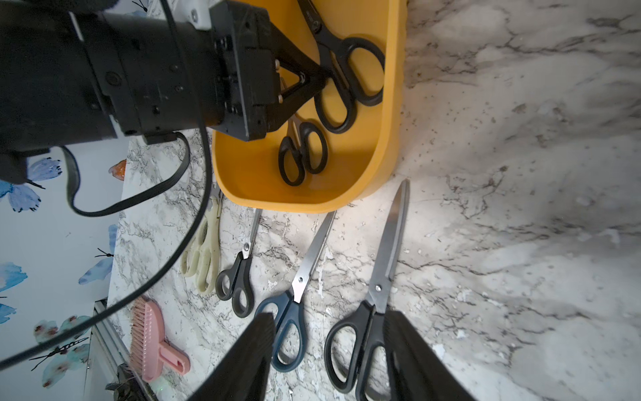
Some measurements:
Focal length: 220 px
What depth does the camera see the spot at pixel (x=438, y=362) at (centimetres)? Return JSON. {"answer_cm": 6.0}
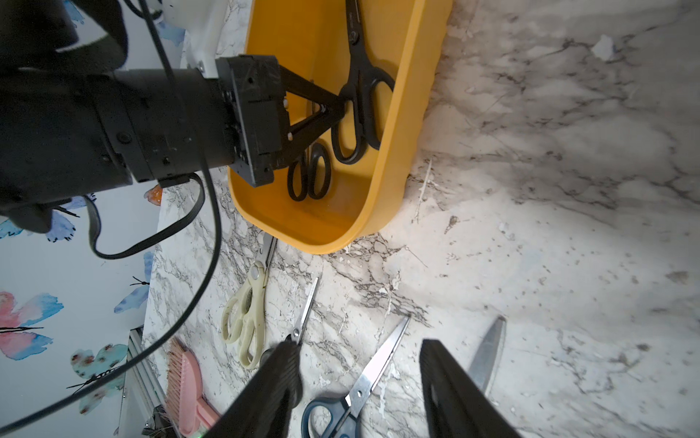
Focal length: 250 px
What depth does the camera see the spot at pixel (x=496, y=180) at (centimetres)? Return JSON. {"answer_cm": 16.0}
